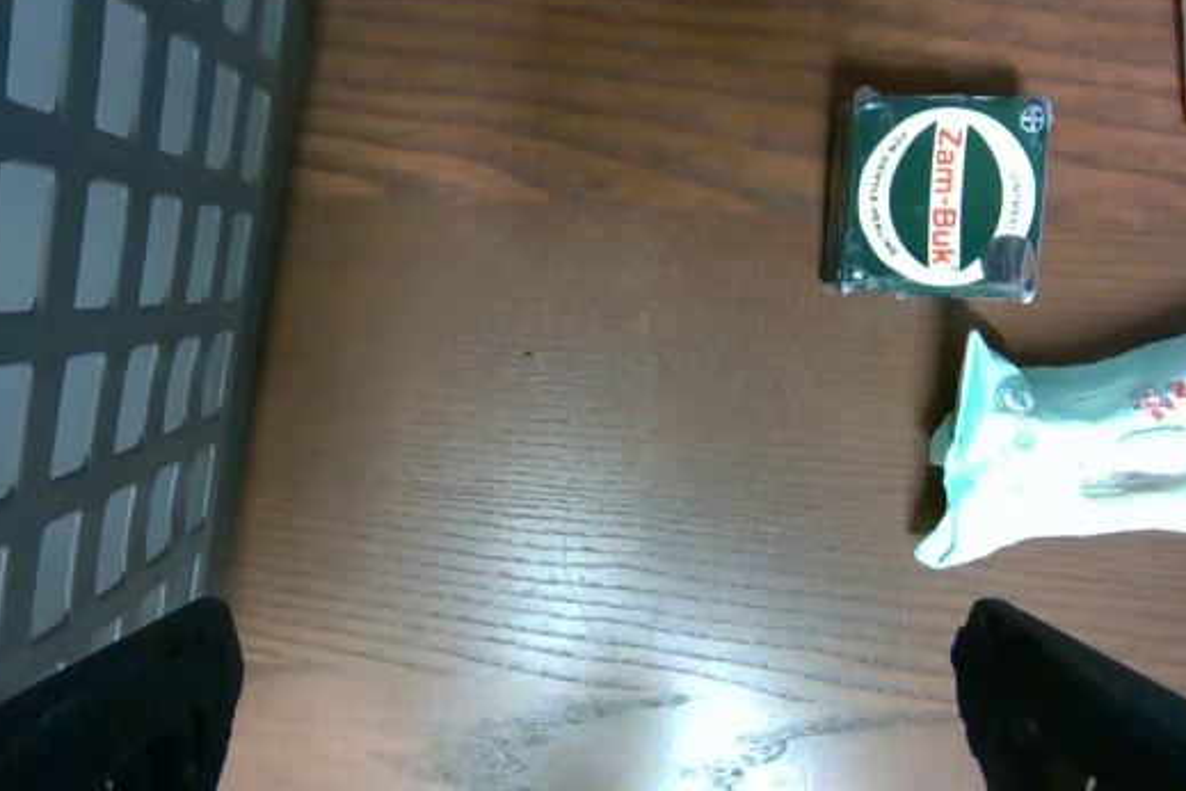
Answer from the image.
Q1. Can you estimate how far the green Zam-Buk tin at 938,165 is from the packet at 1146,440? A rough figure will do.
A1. 4 inches

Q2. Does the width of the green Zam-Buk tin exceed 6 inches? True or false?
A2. False

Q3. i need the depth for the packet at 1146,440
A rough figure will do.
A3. 9 inches

